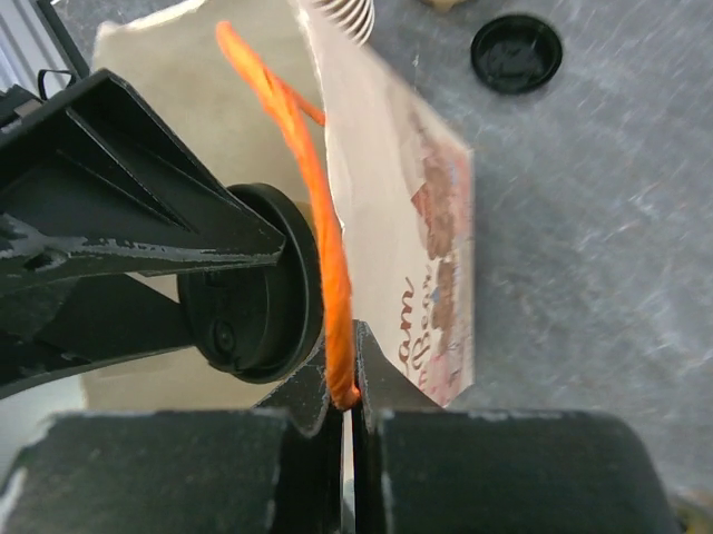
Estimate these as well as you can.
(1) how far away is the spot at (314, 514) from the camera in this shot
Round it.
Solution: ~6 cm
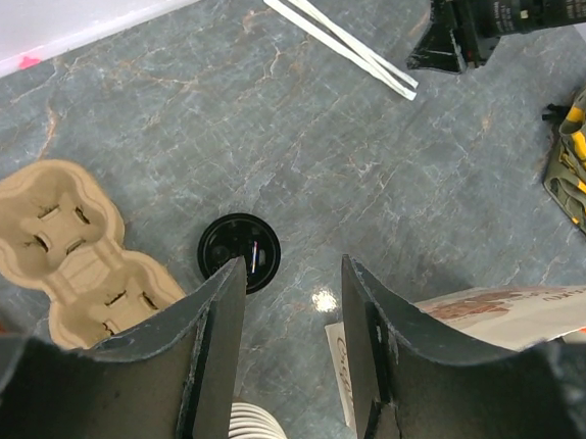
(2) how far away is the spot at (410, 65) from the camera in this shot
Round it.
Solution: ~48 cm
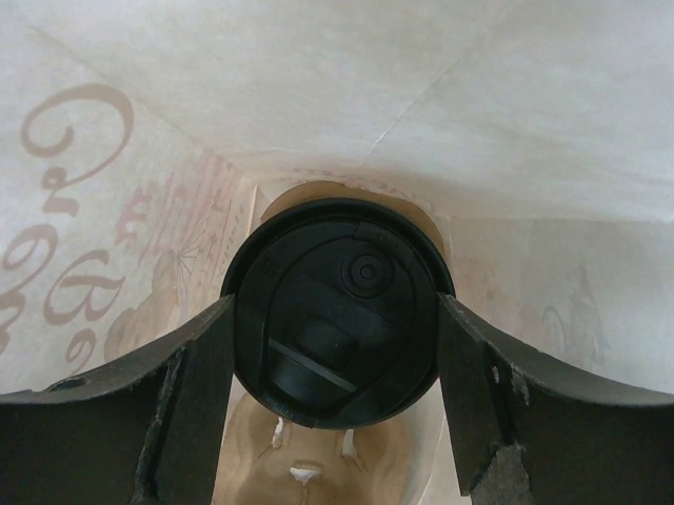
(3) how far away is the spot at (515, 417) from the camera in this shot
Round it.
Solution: ~8 cm
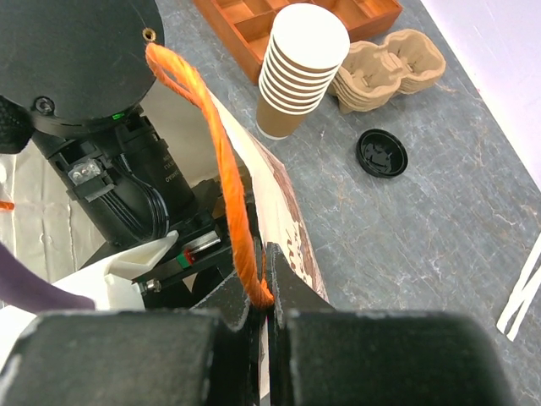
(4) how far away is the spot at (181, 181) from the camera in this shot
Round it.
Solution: ~19 cm
